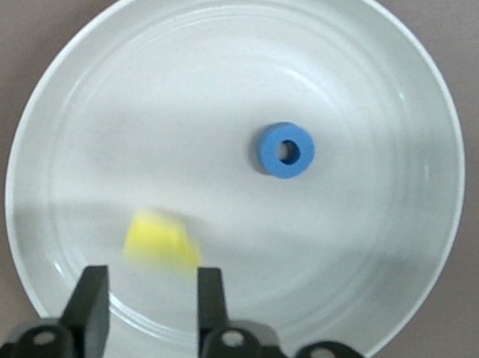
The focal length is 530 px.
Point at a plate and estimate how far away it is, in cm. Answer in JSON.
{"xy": [148, 115], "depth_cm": 23.4}
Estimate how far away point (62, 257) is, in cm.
23.5
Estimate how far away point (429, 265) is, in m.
0.244
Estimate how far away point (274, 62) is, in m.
0.236
